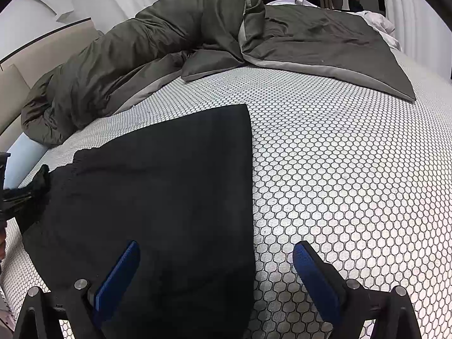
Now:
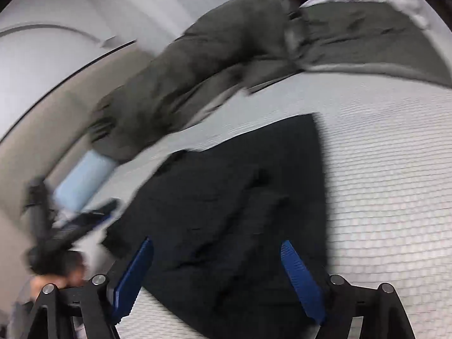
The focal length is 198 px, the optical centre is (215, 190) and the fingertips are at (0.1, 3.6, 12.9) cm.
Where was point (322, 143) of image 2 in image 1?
[254, 135]
